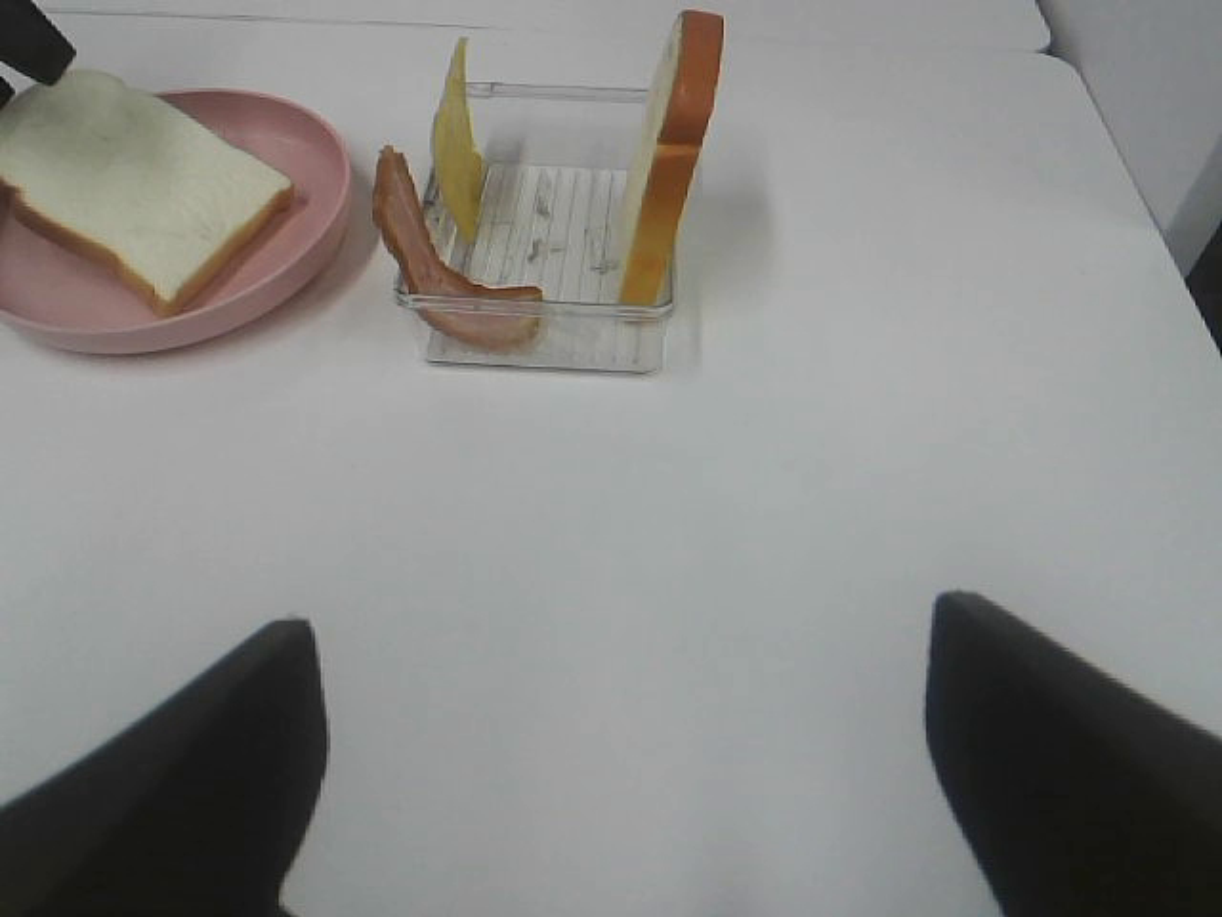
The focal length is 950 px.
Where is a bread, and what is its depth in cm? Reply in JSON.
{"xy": [111, 172], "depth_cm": 51.8}
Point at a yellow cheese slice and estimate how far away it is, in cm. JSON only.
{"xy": [455, 161], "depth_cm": 52.4}
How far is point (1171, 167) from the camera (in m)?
0.55
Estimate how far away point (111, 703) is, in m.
0.37
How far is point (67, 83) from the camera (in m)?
0.52
